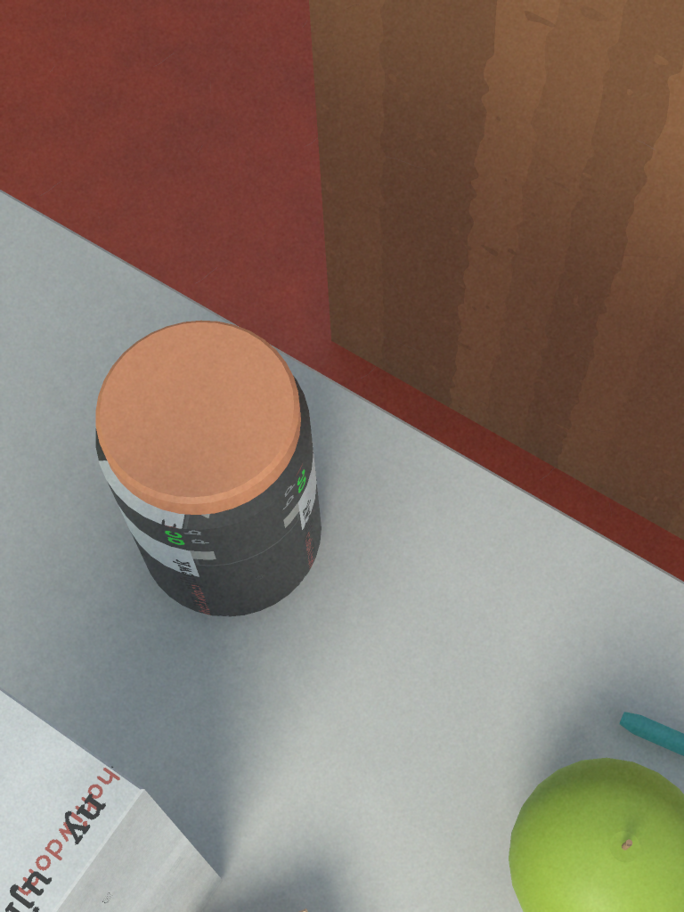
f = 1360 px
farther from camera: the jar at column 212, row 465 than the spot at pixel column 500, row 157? no
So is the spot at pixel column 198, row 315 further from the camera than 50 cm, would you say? yes
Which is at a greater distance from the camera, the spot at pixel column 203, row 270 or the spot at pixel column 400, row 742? spot at pixel column 203, row 270
